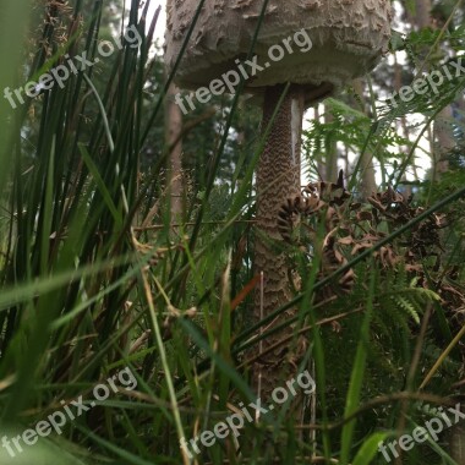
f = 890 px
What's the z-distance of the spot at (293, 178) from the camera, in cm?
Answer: 43.0 cm.
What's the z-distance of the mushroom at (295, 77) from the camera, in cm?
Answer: 42.7 cm.
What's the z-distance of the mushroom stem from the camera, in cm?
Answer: 41.6 cm.
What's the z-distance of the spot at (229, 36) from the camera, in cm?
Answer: 40.9 cm.
